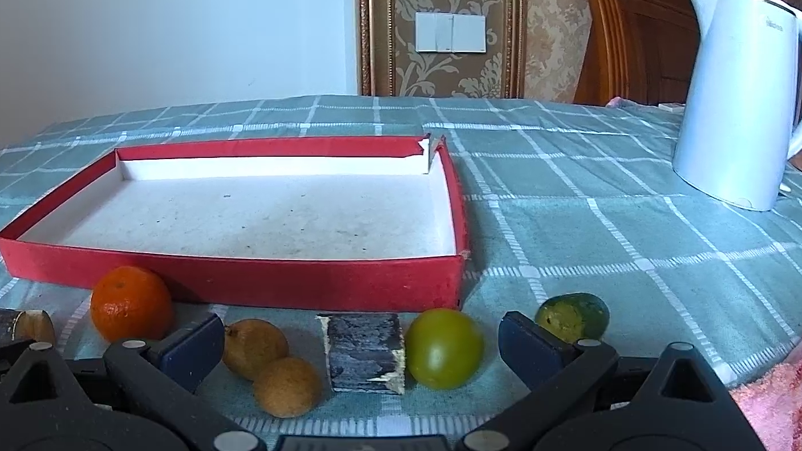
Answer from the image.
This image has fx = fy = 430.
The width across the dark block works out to 0.030 m.
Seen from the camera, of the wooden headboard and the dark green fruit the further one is the wooden headboard.
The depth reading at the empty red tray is 0.208 m.
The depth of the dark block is 0.157 m.
